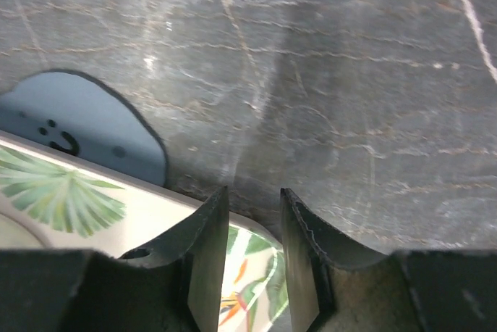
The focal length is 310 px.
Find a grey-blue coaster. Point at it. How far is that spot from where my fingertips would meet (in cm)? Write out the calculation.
Where the fingertips would meet: at (253, 194), depth: about 15.0 cm
Grey-blue coaster: at (78, 126), depth: about 15.1 cm
Forward = object depth - fingertip depth = 15.1 - 15.0 = 0.1 cm
Right of the fingertips: about -8.5 cm
Down from the fingertips: about -3.3 cm
Total distance = sqrt(forward^2 + right^2 + down^2) = sqrt(0.1^2 + (-8.5)^2 + (-3.3)^2) = 9.1 cm
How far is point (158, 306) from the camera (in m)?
0.052
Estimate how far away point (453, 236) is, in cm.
17.5
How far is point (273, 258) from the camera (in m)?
0.186
